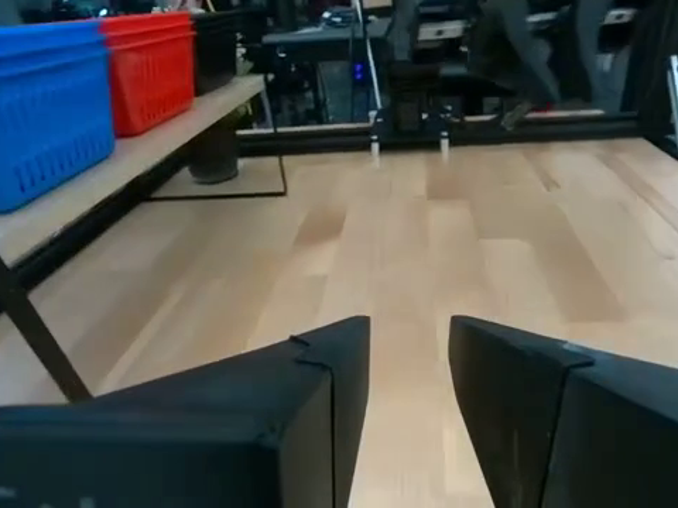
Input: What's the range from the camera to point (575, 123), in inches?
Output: 28.2 inches
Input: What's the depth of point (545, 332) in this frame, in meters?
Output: 0.339 meters
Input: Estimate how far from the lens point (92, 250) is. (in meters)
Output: 0.538 meters
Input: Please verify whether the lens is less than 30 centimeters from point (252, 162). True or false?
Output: false
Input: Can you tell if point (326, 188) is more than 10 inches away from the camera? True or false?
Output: true
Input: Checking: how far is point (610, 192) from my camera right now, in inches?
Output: 21.6 inches
